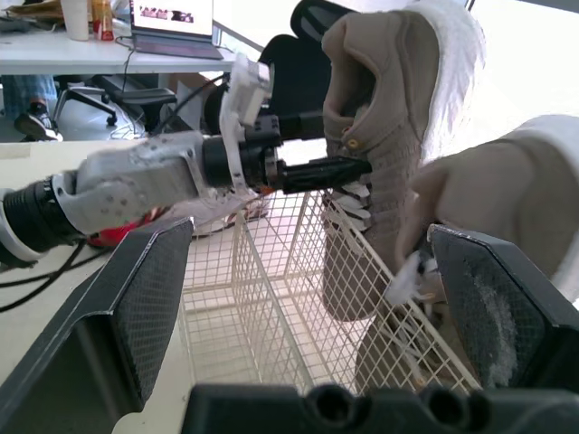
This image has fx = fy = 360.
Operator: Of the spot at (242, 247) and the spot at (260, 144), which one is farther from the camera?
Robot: the spot at (242, 247)
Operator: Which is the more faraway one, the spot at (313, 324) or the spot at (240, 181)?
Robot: the spot at (313, 324)
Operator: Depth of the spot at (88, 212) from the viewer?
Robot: approximately 271 mm
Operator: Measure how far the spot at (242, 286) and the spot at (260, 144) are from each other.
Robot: approximately 211 mm
